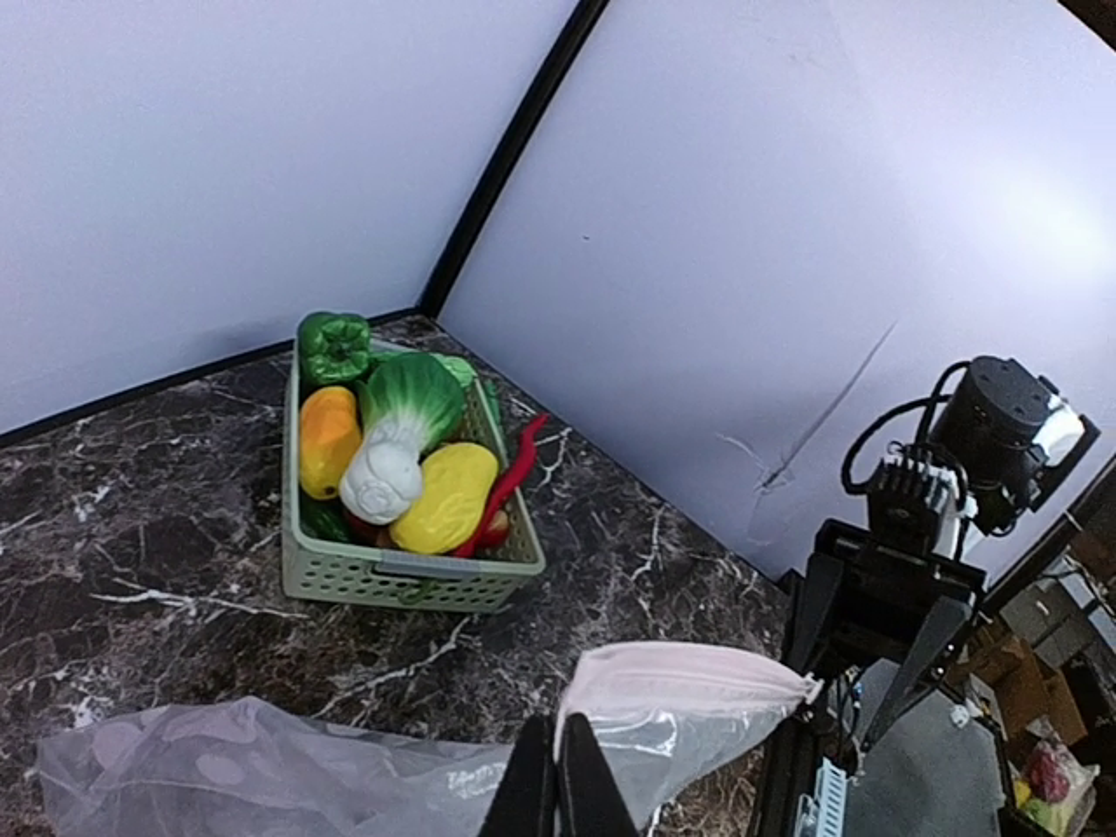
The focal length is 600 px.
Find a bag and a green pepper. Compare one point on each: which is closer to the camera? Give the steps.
Bag: at (238, 768), depth ≈ 30.7 cm
Green pepper: at (335, 340), depth ≈ 51.7 cm
Compare the depths: 30.7 < 51.7
Answer: bag
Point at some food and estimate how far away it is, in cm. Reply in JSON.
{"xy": [459, 471], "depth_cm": 46.0}
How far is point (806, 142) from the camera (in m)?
0.680
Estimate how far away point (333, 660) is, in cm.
40.8
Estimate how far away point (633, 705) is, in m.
0.105
